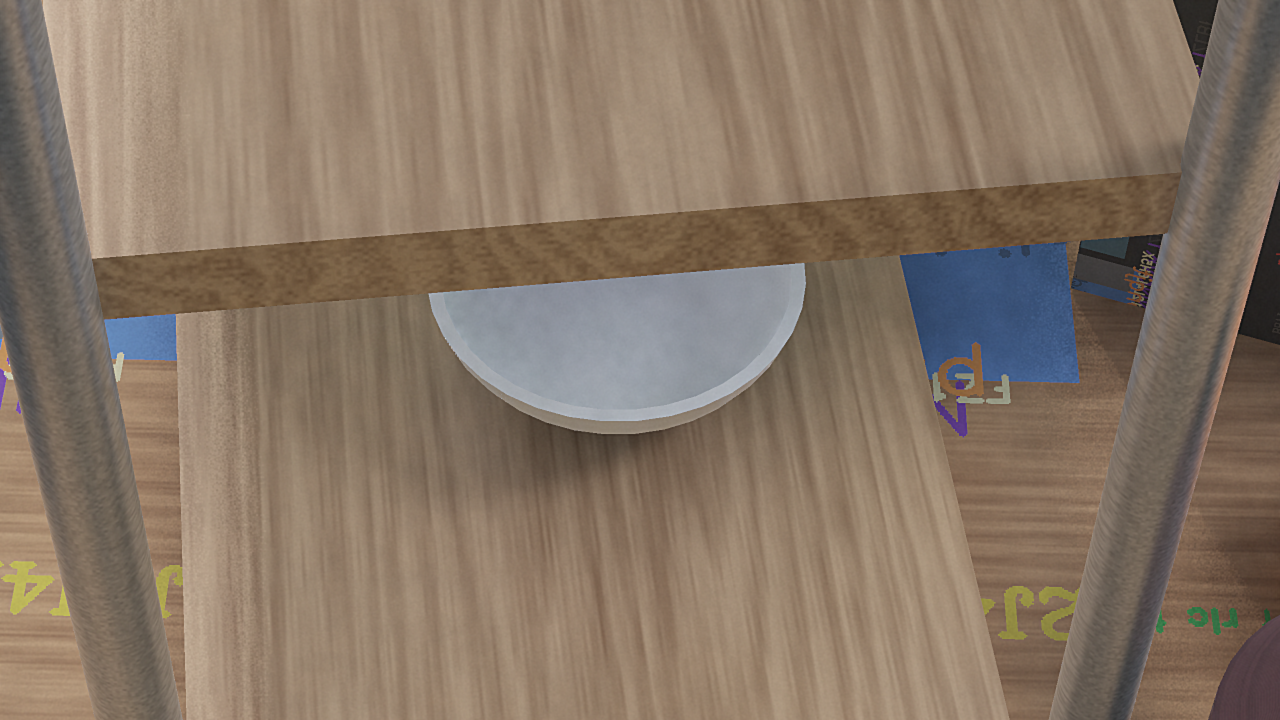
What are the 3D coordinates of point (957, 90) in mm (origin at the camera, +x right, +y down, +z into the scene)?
(44, -38, 404)

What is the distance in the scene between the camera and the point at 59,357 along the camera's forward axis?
385 millimetres

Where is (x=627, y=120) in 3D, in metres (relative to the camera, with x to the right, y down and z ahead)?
(-0.002, -0.033, 0.399)

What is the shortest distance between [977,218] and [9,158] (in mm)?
131

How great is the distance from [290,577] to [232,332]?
0.221 ft

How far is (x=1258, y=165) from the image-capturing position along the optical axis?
385mm

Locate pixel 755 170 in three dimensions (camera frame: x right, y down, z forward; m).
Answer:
(0.016, -0.026, 0.393)

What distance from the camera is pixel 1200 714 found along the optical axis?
58.7cm

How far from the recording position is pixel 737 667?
577mm

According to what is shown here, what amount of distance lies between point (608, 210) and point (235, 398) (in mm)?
246

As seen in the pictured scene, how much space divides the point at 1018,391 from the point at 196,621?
188 millimetres

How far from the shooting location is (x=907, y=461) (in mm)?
611

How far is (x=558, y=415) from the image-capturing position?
1.928ft

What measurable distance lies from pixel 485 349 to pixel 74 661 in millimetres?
108

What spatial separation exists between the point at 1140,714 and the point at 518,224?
24.9 centimetres

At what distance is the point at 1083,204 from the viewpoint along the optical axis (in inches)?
15.63

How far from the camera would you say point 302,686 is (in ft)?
1.878

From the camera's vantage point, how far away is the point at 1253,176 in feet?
1.268
